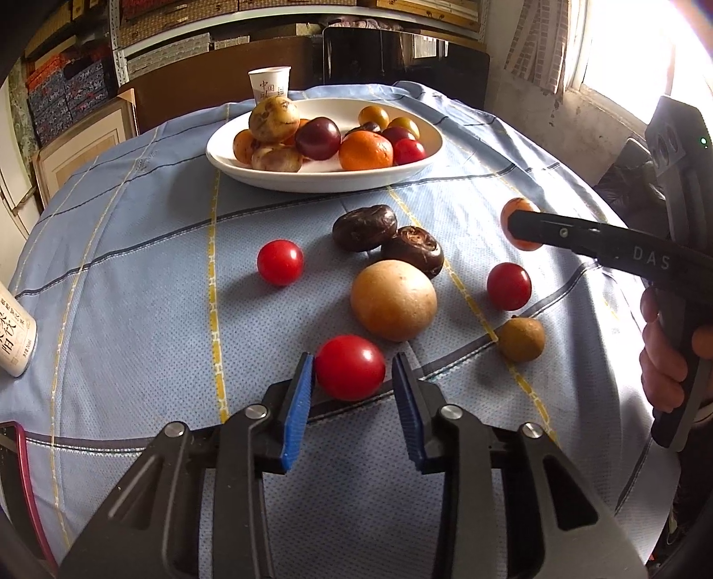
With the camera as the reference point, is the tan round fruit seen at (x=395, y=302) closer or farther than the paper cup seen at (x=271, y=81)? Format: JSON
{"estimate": "closer"}

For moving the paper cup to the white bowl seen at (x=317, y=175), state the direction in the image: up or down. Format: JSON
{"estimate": "down"}

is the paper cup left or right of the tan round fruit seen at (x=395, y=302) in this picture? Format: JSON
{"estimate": "left"}

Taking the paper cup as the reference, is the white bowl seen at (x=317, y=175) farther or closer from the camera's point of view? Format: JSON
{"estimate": "closer"}

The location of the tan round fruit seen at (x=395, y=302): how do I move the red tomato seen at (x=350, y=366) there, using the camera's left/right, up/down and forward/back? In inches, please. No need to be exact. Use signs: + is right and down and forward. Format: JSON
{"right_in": 1, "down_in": -1, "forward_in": 1}

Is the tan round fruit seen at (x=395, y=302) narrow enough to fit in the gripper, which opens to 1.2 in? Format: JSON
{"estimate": false}

